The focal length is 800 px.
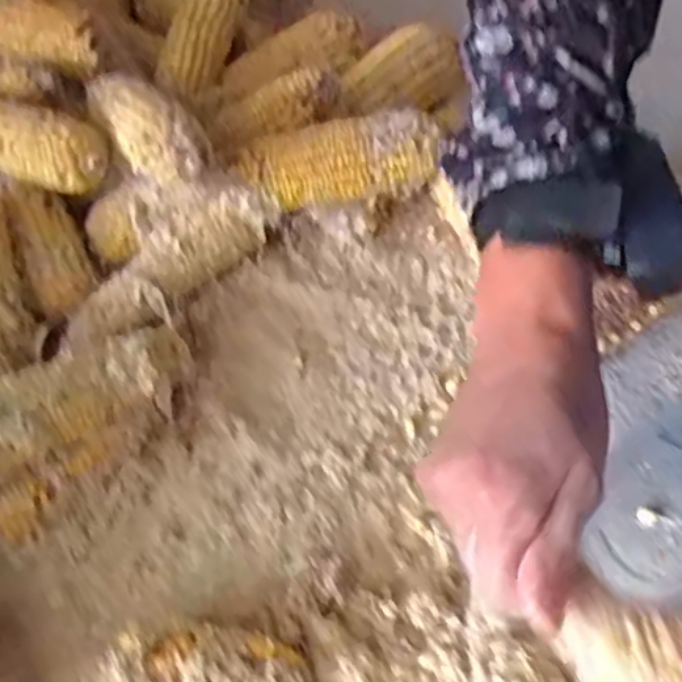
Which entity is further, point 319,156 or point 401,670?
point 319,156

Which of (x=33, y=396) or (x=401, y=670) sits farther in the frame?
(x=33, y=396)

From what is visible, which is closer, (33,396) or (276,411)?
(33,396)

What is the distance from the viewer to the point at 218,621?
0.44 m

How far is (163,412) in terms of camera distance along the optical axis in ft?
1.74

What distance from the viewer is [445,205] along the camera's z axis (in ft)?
2.02

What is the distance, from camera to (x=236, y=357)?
1.901 ft

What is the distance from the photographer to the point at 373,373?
0.57m

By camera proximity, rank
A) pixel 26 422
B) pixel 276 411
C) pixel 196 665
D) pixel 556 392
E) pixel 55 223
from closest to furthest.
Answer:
1. pixel 556 392
2. pixel 196 665
3. pixel 26 422
4. pixel 276 411
5. pixel 55 223

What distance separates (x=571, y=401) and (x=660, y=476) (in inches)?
6.99

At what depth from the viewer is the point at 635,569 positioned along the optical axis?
0.43m

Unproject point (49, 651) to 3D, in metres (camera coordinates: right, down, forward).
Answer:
(-0.171, 0.182, 0.465)

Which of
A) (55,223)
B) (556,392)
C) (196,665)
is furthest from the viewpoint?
(55,223)

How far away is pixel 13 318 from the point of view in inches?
21.66

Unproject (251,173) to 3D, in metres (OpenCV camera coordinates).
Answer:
(-0.063, -0.118, 0.568)

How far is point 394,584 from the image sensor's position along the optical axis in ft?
1.51

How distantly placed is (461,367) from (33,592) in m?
0.31

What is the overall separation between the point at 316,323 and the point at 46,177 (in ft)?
0.72

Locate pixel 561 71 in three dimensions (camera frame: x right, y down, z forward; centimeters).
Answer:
(9.3, -11.3, 33.6)

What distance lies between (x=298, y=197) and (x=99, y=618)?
311 mm

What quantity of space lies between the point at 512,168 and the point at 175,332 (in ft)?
1.00

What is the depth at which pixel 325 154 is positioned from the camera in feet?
1.86

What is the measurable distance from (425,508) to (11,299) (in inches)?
12.59
